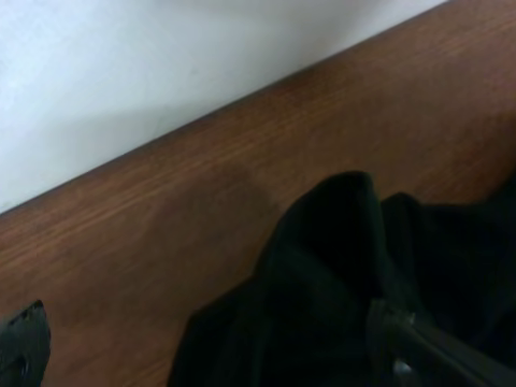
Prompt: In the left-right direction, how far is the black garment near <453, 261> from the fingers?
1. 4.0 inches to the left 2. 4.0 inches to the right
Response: 2

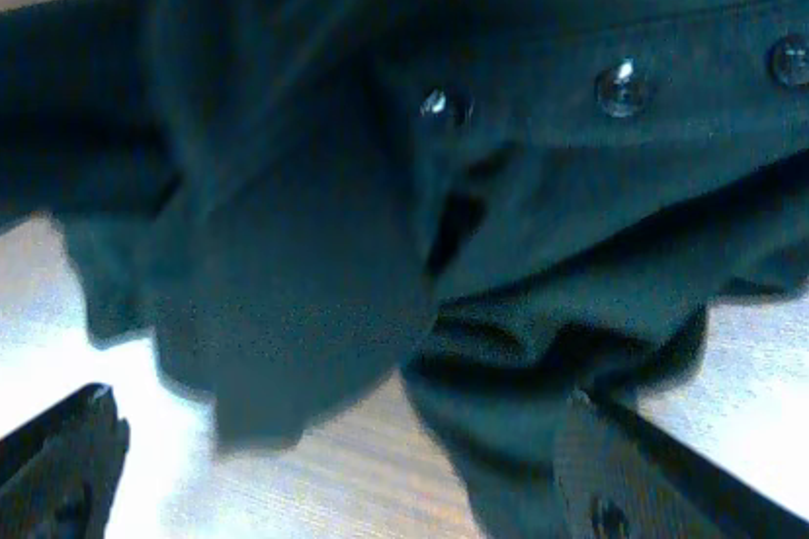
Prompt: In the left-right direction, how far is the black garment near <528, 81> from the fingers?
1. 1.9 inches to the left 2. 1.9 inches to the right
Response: 2

